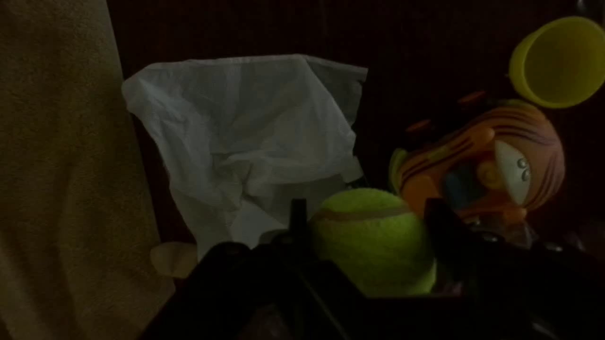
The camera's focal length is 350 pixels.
Need the closer of the yellow-green tennis ball seen at (371, 243) and the orange toy car seen at (482, 162) to the camera.
Answer: The yellow-green tennis ball
Depth check: which is nearer the camera, the yellow bowl seen at (558, 64) or the tan towel seen at (62, 165)?
Answer: The yellow bowl
Find the distance between the crumpled white cloth seen at (255, 128) and the camera.
Answer: 11 inches
Which is at less depth: the point at (425, 241) or the point at (545, 164)?
Answer: The point at (425, 241)
